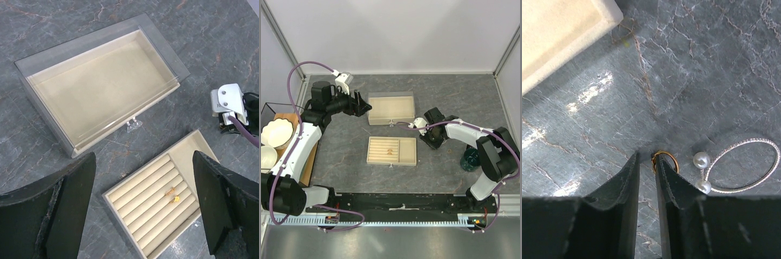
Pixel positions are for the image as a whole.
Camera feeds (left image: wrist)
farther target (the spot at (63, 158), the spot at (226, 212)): The spot at (63, 158).
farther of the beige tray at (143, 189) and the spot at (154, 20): The spot at (154, 20).
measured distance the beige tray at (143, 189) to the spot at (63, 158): 14.7 cm.
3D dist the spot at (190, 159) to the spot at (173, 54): 21.1 cm.
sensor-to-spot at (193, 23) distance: 54.6 cm.
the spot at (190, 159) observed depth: 43.2 cm.
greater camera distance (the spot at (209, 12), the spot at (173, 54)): The spot at (209, 12).
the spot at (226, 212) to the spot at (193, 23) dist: 57.2 cm.
